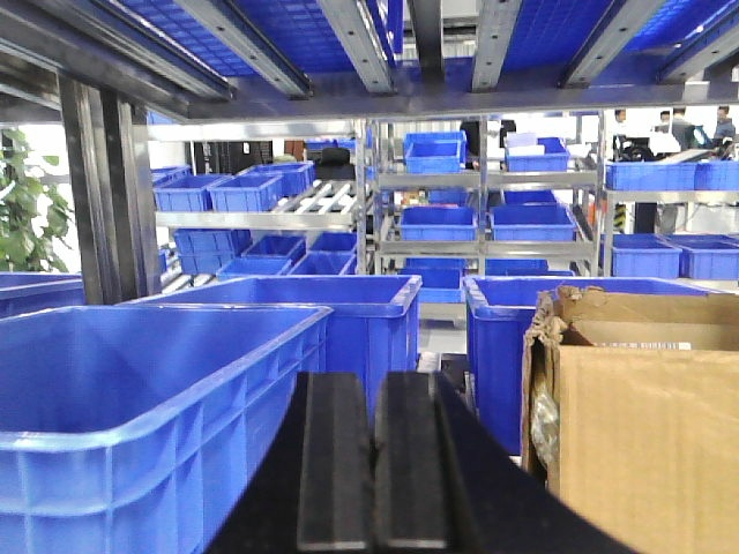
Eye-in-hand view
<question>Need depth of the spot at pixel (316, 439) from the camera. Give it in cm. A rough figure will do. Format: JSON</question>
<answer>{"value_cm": 9}</answer>
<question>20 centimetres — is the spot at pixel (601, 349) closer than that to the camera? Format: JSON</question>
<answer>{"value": false}</answer>
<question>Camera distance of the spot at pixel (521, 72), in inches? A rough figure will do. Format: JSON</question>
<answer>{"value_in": 36}</answer>
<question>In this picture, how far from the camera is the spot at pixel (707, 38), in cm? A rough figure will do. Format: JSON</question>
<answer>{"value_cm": 77}</answer>
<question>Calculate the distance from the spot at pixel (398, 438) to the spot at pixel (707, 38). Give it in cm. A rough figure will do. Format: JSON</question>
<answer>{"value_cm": 87}</answer>
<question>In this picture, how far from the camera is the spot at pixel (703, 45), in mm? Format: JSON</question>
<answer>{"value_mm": 774}</answer>
